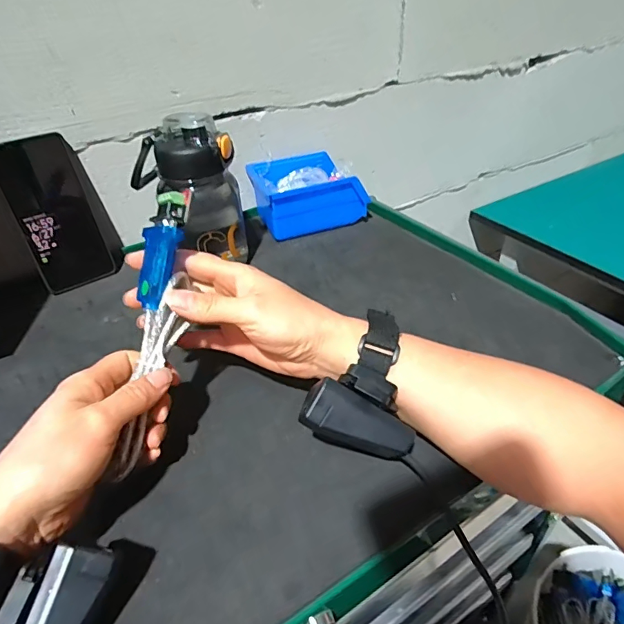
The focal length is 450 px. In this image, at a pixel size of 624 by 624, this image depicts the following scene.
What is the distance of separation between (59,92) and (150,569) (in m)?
0.451

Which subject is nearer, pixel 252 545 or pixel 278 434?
pixel 252 545

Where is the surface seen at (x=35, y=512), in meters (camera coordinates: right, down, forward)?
(-0.139, 0.101, 0.227)

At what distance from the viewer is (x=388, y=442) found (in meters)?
0.284

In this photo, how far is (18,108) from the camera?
0.449m

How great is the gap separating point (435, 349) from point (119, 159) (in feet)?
1.383

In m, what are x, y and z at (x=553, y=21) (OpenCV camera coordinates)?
(0.431, -0.519, 0.810)

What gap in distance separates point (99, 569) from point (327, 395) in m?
0.152

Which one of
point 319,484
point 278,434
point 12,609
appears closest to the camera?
point 12,609

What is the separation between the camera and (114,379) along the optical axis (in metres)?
0.300

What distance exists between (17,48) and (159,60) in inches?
5.48

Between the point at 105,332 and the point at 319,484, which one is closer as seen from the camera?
the point at 319,484

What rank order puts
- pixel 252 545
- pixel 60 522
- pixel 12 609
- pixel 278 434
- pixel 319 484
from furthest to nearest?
pixel 278 434 > pixel 319 484 > pixel 252 545 > pixel 60 522 > pixel 12 609

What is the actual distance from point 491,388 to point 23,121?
50.1 centimetres

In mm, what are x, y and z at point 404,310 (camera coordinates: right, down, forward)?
(94, -2, 459)

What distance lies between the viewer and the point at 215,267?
1.098ft

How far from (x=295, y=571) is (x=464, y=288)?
0.334 metres

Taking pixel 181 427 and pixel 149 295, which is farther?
pixel 181 427

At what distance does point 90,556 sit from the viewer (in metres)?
0.232

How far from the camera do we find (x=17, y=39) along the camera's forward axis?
1.389 ft

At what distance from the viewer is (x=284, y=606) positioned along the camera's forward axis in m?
0.251

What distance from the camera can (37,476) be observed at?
0.226 meters

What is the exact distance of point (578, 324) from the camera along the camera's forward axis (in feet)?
1.411
